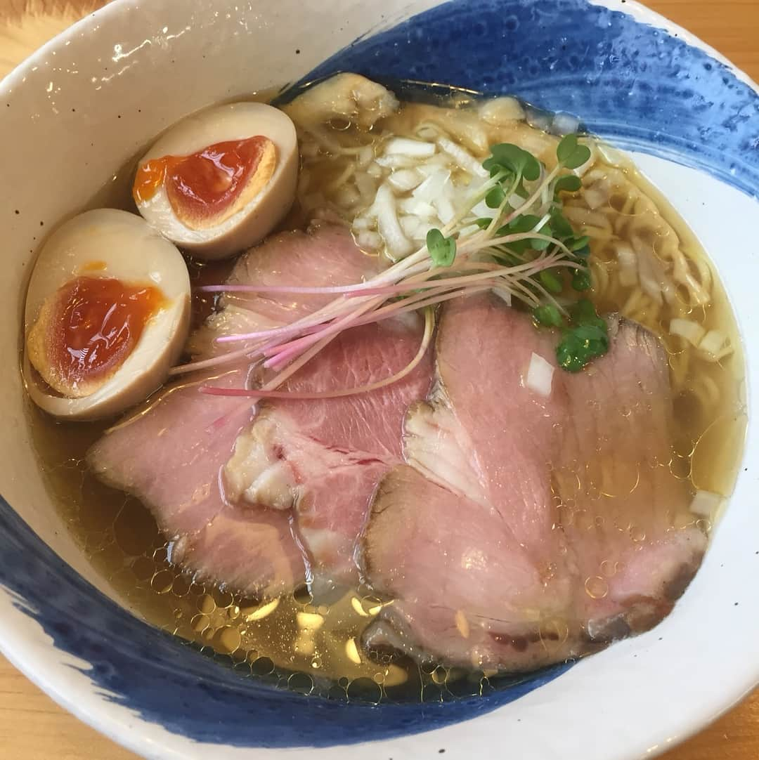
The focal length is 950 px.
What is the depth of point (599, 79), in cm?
27.4
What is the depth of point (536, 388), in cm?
25.2
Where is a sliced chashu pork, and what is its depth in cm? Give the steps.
Position in the image: (521, 503)
Edge pixels: (475, 664), (615, 324)
Size in pixels = √((615 − 475)² + (664 − 324)²) = 368 px
Physical size ≈ 9.2 cm
Depth = focal length × physical size / size in pixels = 950 × 9.2 / 368 = 23.8 cm
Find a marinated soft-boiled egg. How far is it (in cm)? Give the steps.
Position in the image: (104, 315)
Edge pixels: (74, 418), (131, 213)
Size in pixels = √((131 − 74)² + (418 − 213)²) = 213 px
Physical size ≈ 5.4 cm
Depth = focal length × physical size / size in pixels = 950 × 5.4 / 213 = 24.1 cm
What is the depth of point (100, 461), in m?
0.241
